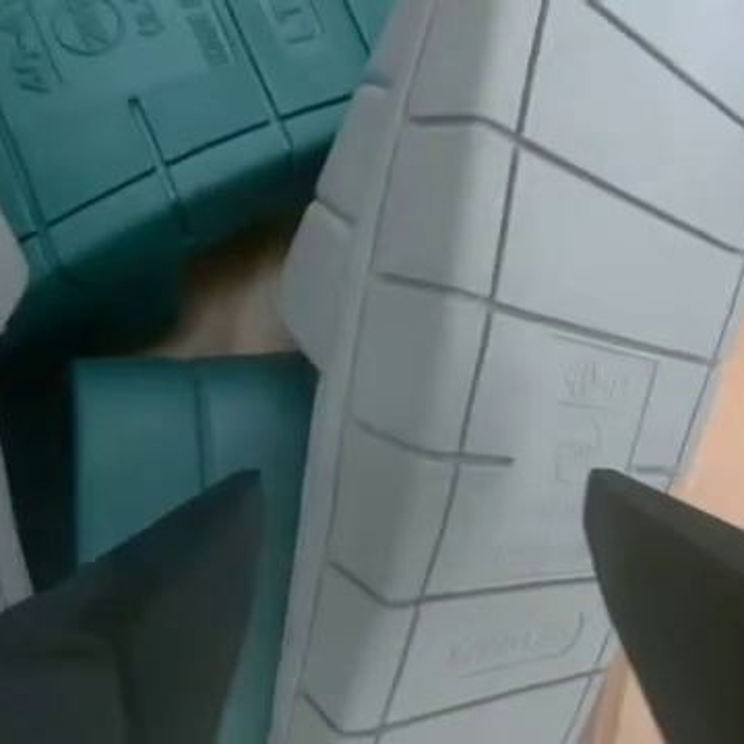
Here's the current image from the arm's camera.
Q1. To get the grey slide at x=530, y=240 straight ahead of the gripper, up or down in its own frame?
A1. Up

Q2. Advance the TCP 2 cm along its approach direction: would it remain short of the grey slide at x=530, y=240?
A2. No

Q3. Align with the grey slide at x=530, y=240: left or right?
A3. Right

